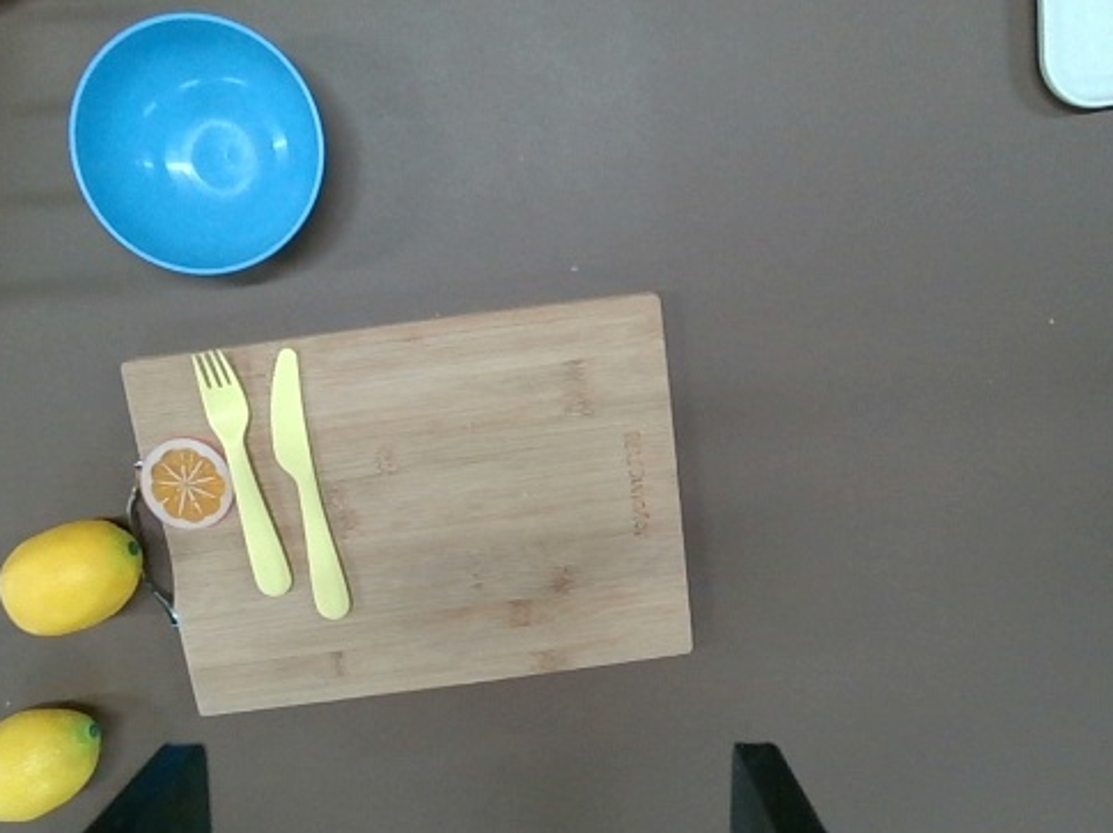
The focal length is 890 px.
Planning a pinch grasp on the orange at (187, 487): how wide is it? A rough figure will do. 6 cm
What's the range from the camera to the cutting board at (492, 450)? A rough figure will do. 55 cm
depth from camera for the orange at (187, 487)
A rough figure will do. 55 cm
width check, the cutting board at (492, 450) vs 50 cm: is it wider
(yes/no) no
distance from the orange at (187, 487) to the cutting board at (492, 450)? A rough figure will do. 19 cm
